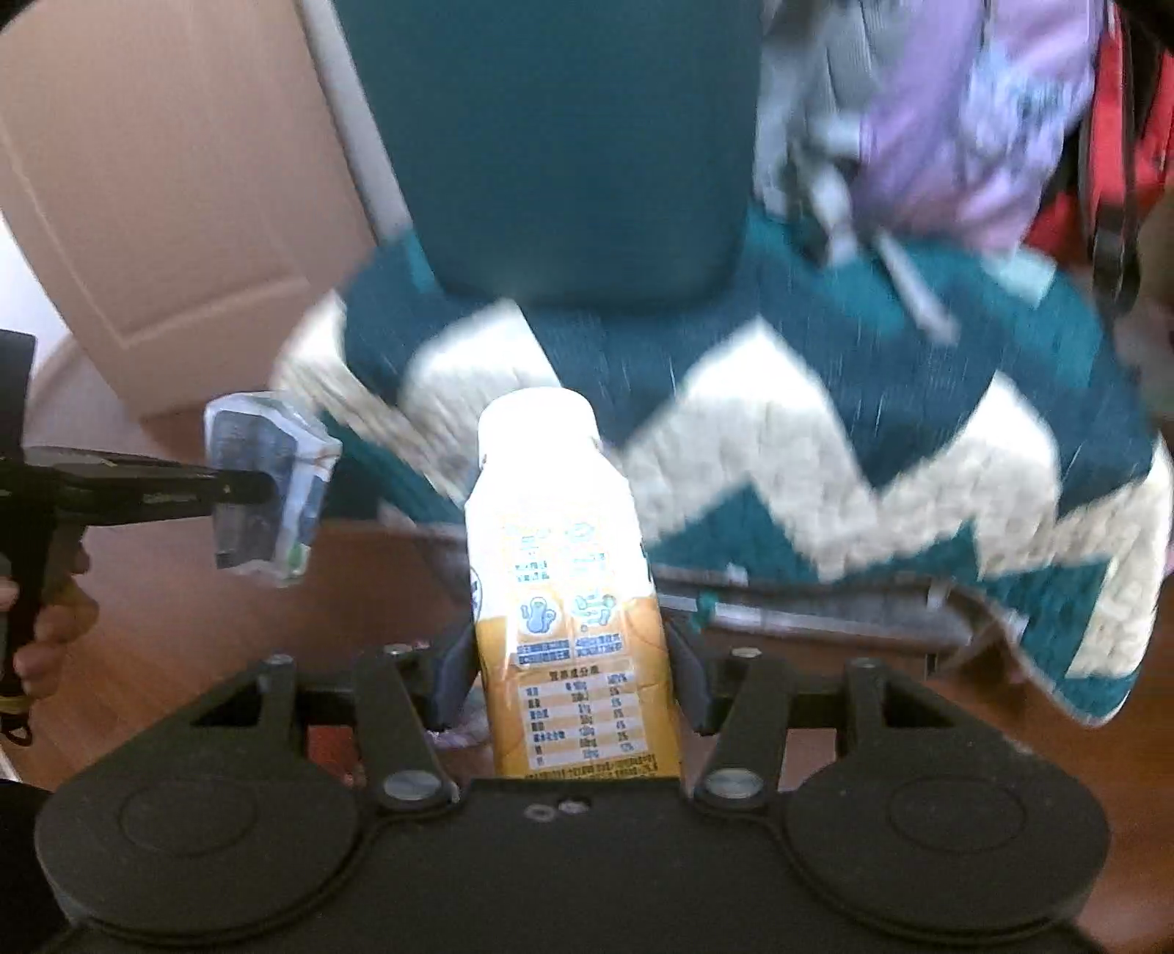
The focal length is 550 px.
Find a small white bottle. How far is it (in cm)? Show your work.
Pixel: (564, 597)
Endpoints: (473, 600), (649, 575)
Size in pixels = sqrt((649 - 473)^2 + (600 - 575)^2) = 178 px
Physical size ≈ 4.0 cm
Distance from the camera = focal length * physical size / size in pixels = 550 * 4.0 / 178 = 12.4 cm
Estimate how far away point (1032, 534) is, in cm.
24.9
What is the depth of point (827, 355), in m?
0.253
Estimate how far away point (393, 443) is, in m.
0.351
